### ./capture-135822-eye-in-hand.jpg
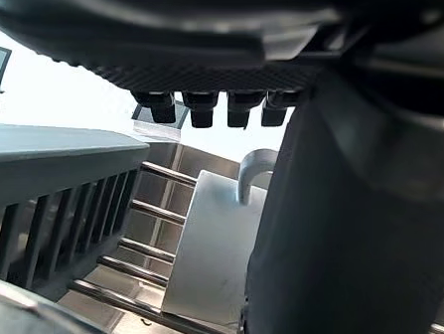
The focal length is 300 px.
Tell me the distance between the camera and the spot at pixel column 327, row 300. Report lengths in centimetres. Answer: Around 6.0 cm
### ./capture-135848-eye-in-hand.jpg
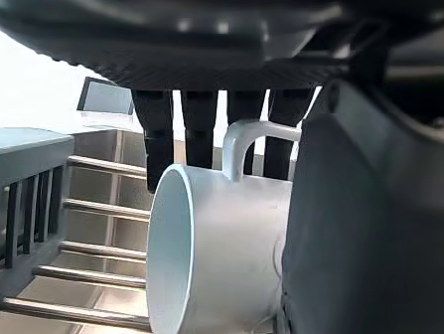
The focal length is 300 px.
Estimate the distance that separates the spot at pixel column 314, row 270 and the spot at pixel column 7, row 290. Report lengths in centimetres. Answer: Around 15.7 cm
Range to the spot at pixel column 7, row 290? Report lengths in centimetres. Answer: Around 14.5 cm
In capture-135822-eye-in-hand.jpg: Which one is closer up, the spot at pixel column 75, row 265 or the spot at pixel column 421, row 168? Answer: The spot at pixel column 421, row 168
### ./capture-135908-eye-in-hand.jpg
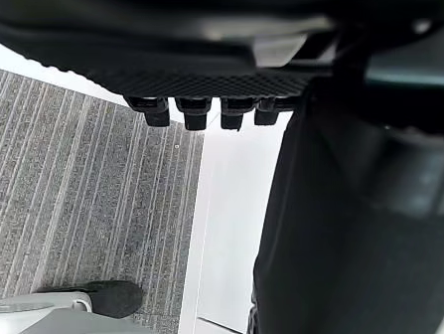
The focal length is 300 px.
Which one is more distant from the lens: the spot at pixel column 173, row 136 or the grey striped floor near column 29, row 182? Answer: The spot at pixel column 173, row 136
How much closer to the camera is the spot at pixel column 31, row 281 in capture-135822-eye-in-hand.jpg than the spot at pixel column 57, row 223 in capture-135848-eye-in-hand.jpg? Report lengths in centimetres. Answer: 7.0 cm
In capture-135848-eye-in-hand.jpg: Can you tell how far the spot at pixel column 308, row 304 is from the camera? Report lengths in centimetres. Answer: Around 6.6 cm
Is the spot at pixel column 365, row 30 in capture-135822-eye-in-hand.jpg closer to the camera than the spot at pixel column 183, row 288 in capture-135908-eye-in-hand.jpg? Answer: Yes
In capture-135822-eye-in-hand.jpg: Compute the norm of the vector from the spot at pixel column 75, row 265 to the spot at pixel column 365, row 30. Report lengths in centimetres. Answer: Around 16.9 cm
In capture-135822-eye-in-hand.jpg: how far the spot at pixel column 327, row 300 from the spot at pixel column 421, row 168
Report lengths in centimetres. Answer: Around 3.1 cm
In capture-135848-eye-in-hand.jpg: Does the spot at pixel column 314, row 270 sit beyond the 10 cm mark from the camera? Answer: No
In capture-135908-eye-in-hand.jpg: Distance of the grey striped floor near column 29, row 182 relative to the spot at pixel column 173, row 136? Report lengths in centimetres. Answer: Around 31.9 cm
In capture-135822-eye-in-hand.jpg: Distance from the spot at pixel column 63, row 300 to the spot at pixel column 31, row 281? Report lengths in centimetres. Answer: Around 3.8 cm
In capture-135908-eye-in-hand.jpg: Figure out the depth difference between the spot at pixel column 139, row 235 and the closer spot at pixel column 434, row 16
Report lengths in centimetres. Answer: Around 58.1 cm
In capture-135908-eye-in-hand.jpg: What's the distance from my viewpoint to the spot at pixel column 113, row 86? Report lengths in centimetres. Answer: Around 7.8 cm
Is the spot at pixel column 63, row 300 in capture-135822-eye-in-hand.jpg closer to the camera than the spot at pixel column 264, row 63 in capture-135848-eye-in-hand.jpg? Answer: No
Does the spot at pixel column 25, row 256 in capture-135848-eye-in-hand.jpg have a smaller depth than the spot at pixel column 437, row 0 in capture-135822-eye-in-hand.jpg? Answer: No
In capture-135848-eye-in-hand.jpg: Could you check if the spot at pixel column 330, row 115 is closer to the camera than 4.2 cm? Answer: No
